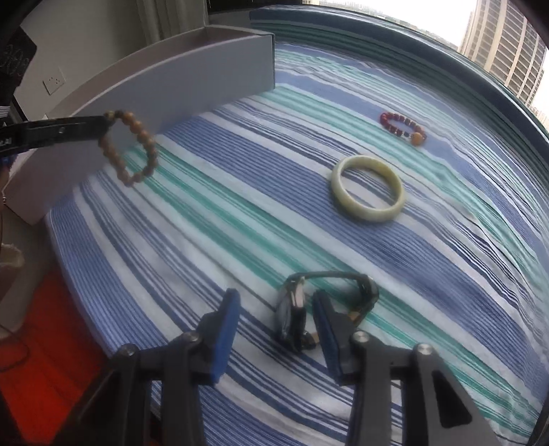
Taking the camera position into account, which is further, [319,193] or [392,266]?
[319,193]

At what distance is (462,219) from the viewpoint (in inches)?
7.42

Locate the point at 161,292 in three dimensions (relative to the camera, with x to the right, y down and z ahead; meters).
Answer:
(-0.094, 0.057, 0.160)

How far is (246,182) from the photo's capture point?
215mm

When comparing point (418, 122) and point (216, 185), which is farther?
point (418, 122)

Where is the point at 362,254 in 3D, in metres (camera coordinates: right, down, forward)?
(0.074, 0.026, 0.173)

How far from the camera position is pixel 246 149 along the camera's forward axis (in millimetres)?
240

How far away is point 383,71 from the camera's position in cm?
39.6

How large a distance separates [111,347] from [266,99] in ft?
1.195

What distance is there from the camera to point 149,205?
205mm

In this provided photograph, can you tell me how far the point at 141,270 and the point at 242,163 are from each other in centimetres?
14.8

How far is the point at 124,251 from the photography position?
0.589ft

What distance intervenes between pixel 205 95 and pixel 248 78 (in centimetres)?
6.8

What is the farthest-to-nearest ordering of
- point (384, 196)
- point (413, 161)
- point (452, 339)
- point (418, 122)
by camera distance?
point (418, 122)
point (413, 161)
point (384, 196)
point (452, 339)

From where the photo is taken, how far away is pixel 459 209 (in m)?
0.195

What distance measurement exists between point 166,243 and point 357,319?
0.564ft

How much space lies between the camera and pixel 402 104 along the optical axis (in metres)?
0.311

